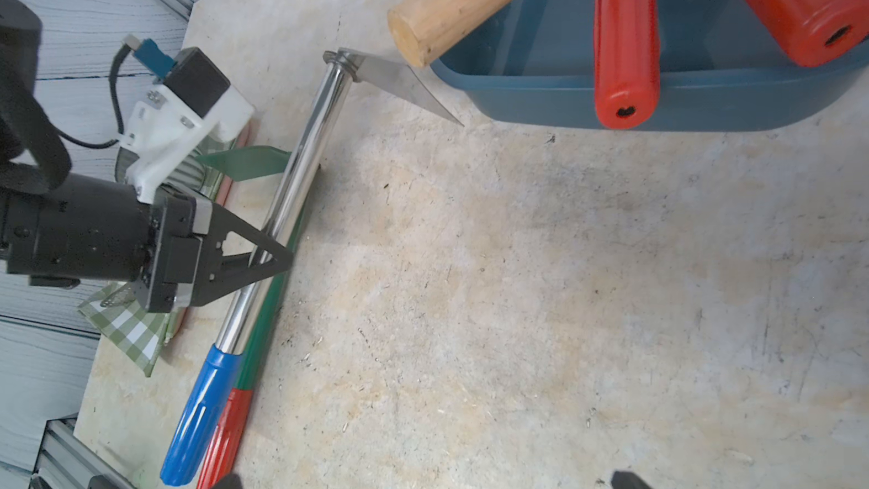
Along where the gripper points, the separation between its tips and the blue grip at column 215, row 382 is 0.156 m.
